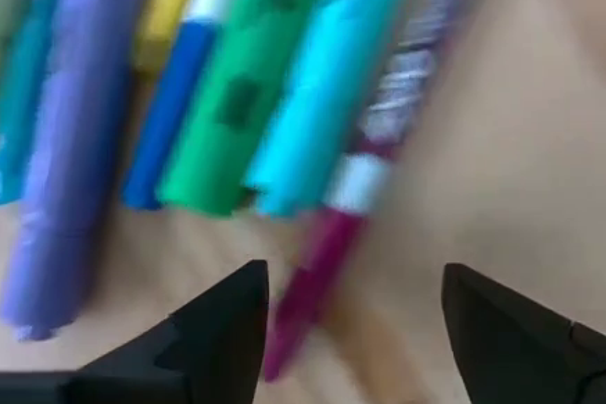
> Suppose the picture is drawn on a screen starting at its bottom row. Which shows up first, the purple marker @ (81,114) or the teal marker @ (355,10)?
The purple marker
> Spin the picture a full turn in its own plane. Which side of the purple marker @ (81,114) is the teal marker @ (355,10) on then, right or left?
Right
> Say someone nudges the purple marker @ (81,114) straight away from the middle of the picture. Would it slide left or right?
Left
